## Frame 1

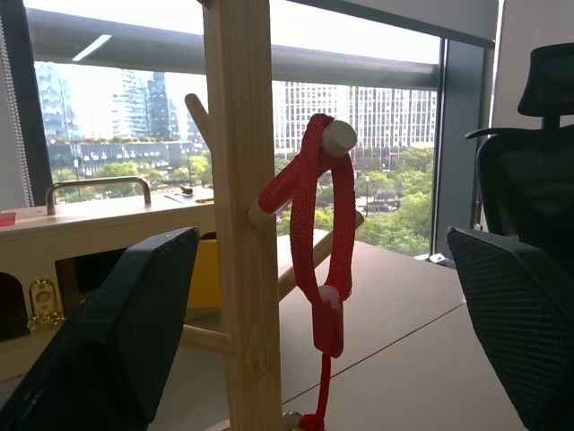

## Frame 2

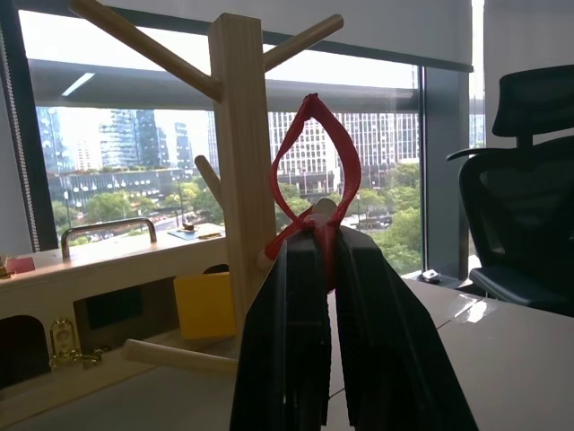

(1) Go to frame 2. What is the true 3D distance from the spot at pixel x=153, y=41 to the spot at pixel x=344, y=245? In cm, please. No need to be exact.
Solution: 17cm
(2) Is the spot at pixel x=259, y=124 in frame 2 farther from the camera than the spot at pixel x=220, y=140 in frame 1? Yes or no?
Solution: Yes
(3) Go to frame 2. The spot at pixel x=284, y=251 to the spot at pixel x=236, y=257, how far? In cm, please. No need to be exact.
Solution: 11cm
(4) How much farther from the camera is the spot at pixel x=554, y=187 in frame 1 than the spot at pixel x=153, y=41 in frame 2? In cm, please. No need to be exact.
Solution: 73cm
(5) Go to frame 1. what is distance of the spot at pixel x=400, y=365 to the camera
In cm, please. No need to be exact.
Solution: 39cm
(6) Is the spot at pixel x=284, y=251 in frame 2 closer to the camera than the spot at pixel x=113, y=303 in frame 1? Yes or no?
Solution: No
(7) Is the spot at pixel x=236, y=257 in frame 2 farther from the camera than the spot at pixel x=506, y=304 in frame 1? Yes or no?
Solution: Yes
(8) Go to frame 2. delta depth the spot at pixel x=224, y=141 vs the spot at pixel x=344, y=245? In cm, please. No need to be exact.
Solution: 10cm
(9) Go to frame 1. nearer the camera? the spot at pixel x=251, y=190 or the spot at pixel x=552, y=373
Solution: The spot at pixel x=552, y=373
